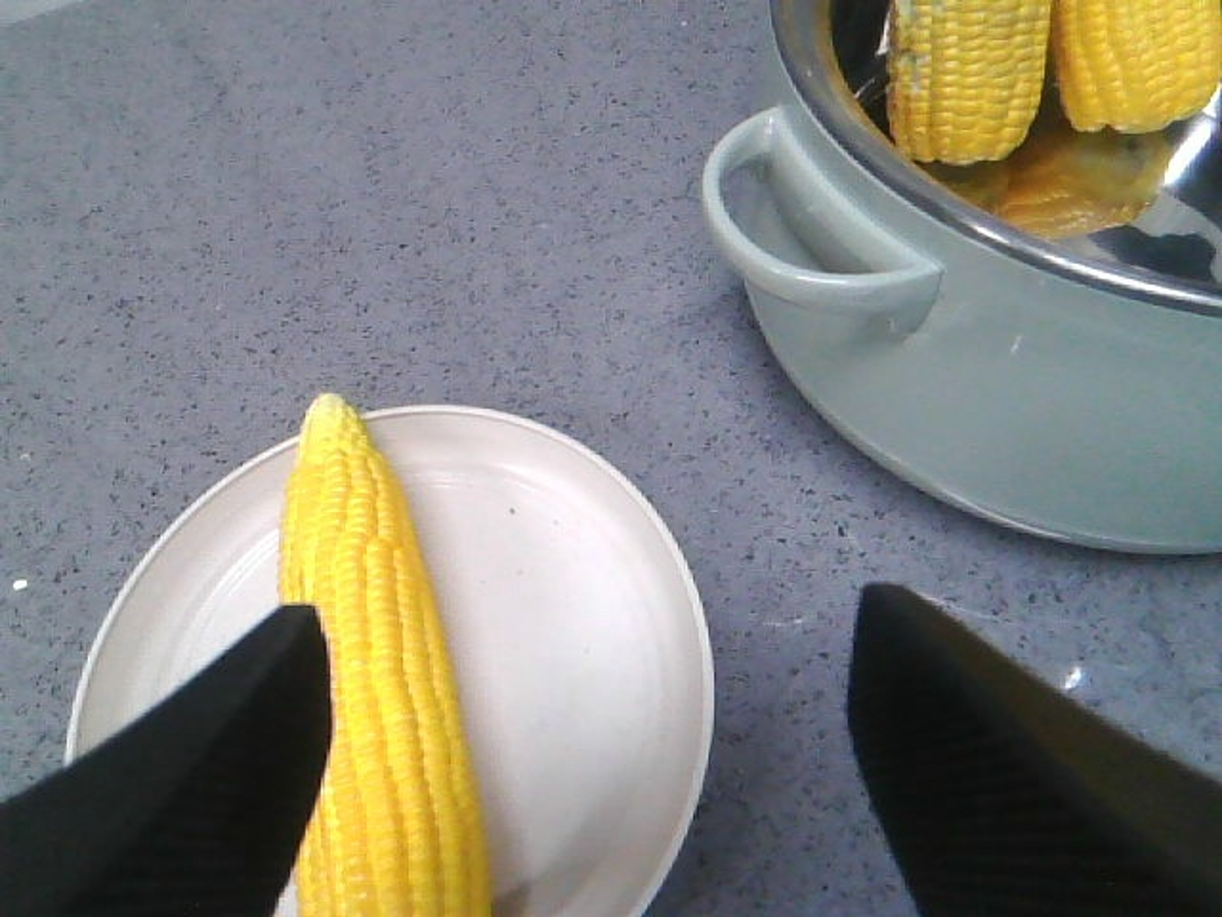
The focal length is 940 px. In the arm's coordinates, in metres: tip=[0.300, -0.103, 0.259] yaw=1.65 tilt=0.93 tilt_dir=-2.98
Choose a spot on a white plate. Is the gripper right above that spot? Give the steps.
White plate: at (566, 591)
Spot straight below the gripper: (643, 835)
Error right in the picture ~ -0.024 m
Error up in the picture ~ 0.076 m
Picture right, in the arm's axes = (cos(yaw), sin(yaw)) = (cos(1.65), sin(1.65)) = (-0.079, 0.997)
Picture up, in the arm's axes = (-sin(yaw), cos(yaw)) = (-0.997, -0.079)
Move = error right * picture right + error up * picture up = -0.024 * (-0.079, 0.997) + 0.076 * (-0.997, -0.079) = (-0.074, -0.030) m
Target = tip + move = (0.300, -0.103) + (-0.074, -0.030) = (0.226, -0.133) m
Length of the move = sqrt((-0.074)**2 + (-0.030)**2) = 0.080 m
Lined up (within 0.02 m)? 0.080 >= 0.02, so no
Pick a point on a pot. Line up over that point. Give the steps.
Pot: at (1028, 377)
Spot straight below the gripper: (643, 835)
Error right in the picture ~ 0.103 m
Error up in the picture ~ 0.097 m
Picture right, in the arm's axes = (cos(yaw), sin(yaw)) = (cos(1.65), sin(1.65)) = (-0.079, 0.997)
Picture up, in the arm's axes = (-sin(yaw), cos(yaw)) = (-0.997, -0.079)
Move = error right * picture right + error up * picture up = 0.103 * (-0.079, 0.997) + 0.097 * (-0.997, -0.079) = (-0.105, 0.095) m
Target = tip + move = (0.300, -0.103) + (-0.105, 0.095) = (0.195, -0.008) m
Length of the move = sqrt((-0.105)**2 + 0.095**2) = 0.142 m
Lined up already (within 0.02 m)? 0.142 >= 0.02, so no
